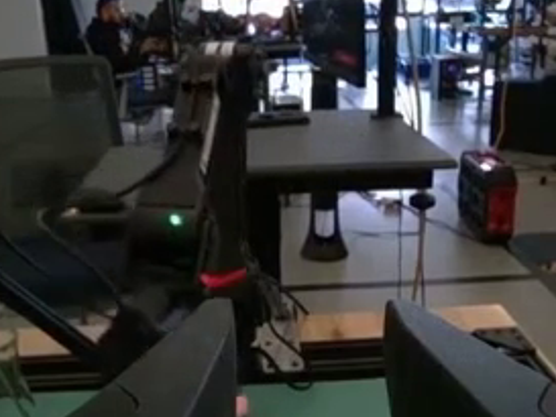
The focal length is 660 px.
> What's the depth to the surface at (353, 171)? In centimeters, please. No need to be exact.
Approx. 125 cm.
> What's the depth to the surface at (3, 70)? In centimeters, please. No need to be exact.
Approx. 201 cm.
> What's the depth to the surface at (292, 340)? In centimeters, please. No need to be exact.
Approx. 84 cm.
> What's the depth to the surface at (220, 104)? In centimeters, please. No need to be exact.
Approx. 62 cm.
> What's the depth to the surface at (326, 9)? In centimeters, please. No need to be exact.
Approx. 141 cm.
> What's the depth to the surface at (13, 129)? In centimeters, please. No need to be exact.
Approx. 202 cm.
